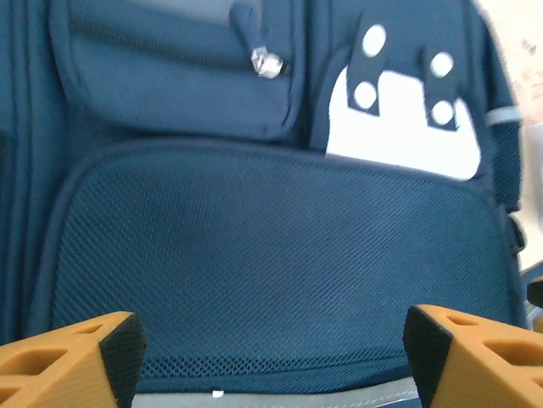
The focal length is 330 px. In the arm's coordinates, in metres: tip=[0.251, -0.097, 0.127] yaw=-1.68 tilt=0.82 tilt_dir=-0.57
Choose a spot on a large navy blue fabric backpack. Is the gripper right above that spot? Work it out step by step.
Large navy blue fabric backpack: at (271, 247)
Spot straight below the gripper: (221, 315)
Offset right in the picture ≈ 0.024 m
Offset up in the picture ≈ 0.030 m
Picture right, in the arm's axes = (cos(yaw), sin(yaw)) = (cos(-1.68), sin(-1.68)) = (-0.109, -0.994)
Picture up, in the arm's axes = (-sin(yaw), cos(yaw)) = (0.994, -0.109)
Move = offset right × picture right + offset up × picture up = 0.024 × (-0.109, -0.994) + 0.030 × (0.994, -0.109) = (0.027, -0.027) m
Target = tip + move = (0.251, -0.097) + (0.027, -0.027) = (0.278, -0.124) m
Length of the move = √(0.027² + (-0.027)²) = 0.038 m
Lined up (within 0.02 m)? 0.038 ≥ 0.02, so no
